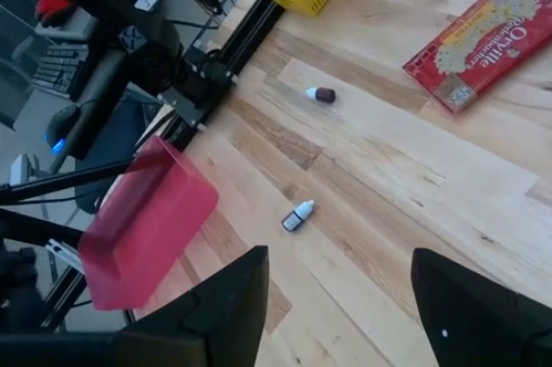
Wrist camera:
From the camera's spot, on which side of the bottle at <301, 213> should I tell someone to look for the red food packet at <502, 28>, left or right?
Right
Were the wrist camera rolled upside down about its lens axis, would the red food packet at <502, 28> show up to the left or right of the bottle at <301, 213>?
Left
